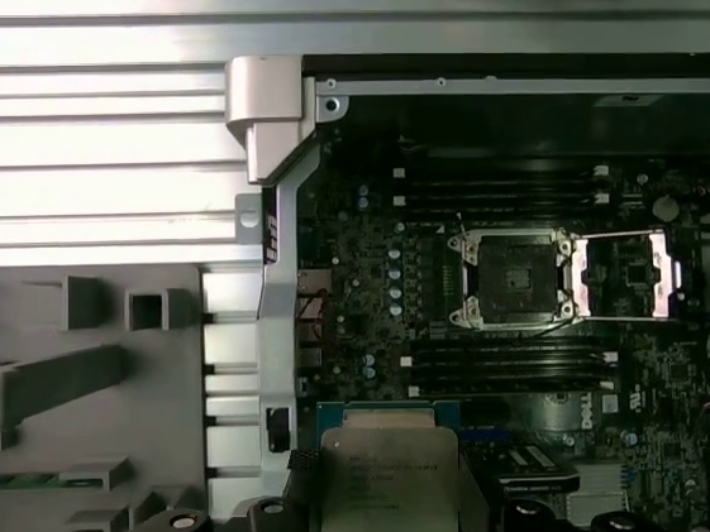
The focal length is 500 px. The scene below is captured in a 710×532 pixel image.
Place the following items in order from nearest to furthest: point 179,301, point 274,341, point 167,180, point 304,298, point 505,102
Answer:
point 274,341 < point 505,102 < point 304,298 < point 179,301 < point 167,180

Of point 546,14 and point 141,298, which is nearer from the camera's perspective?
point 141,298

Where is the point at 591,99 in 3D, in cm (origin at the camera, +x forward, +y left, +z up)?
(23.7, -11.3, 7.9)

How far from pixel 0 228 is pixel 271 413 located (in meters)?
0.31

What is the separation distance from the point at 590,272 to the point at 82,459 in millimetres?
409

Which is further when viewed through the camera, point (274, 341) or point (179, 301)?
point (179, 301)

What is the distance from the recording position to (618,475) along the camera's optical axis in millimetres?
362

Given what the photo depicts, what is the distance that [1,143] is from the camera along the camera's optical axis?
39.7cm

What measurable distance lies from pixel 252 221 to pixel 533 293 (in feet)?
0.74

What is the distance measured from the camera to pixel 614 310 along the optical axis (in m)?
0.37

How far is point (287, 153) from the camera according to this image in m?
0.23

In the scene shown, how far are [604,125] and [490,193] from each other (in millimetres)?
97

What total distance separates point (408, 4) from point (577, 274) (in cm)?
25.2

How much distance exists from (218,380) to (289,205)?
0.20m

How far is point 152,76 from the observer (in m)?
0.40

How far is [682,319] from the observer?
37.2 centimetres

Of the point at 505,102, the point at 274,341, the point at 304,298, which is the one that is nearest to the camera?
the point at 274,341

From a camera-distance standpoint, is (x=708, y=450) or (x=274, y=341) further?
(x=708, y=450)

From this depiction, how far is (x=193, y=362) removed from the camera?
15.12 inches

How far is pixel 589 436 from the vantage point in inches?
14.51

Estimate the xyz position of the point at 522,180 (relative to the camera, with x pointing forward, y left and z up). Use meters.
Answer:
(0.374, -0.125, 0.064)

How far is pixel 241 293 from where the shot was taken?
39.2cm

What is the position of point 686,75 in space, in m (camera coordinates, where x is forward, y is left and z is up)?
(0.229, -0.153, 0.088)
